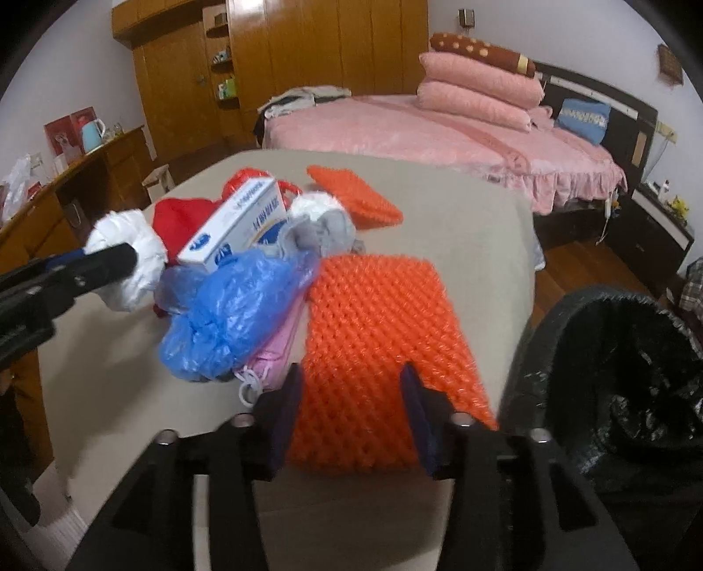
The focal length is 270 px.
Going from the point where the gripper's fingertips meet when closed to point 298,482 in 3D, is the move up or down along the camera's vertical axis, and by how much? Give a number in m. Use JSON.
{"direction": "down", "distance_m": 0.057}

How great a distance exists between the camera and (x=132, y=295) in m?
0.11

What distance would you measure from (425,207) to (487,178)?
21.52 inches

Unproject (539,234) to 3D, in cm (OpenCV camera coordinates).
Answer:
(75.5, -26.3, 87.1)

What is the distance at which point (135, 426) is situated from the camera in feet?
0.41

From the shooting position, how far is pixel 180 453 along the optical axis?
6.1 cm

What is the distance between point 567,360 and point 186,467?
232 millimetres

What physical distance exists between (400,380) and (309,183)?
0.31 metres

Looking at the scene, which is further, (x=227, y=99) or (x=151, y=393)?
(x=227, y=99)

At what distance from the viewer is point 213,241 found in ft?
0.54

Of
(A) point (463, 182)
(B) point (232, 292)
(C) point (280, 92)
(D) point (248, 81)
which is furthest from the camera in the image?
(C) point (280, 92)

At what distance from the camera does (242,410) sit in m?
0.14

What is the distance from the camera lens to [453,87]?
0.93 metres

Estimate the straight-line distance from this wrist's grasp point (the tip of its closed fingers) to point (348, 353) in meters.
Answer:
0.02

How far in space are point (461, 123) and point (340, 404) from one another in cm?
117.1

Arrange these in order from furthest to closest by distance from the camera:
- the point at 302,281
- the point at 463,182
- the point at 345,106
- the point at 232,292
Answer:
the point at 345,106 → the point at 463,182 → the point at 302,281 → the point at 232,292

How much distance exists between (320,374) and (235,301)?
0.06 metres

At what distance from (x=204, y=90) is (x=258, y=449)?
382.9 cm

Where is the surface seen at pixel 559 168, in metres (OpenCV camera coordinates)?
(0.789, -0.498, 0.706)

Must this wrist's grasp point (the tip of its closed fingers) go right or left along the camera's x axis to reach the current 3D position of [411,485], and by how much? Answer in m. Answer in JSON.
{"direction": "right", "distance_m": 0.029}

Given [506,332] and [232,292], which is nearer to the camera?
[232,292]

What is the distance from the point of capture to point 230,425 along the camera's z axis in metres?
0.07

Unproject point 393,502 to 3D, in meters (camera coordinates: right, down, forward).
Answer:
(0.020, 0.099, 0.104)

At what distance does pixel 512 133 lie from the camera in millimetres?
868

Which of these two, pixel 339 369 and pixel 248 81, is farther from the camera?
pixel 248 81

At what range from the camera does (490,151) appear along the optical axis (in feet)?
2.12

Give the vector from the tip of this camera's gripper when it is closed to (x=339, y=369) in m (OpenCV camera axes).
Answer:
(-0.007, -0.001, 0.007)
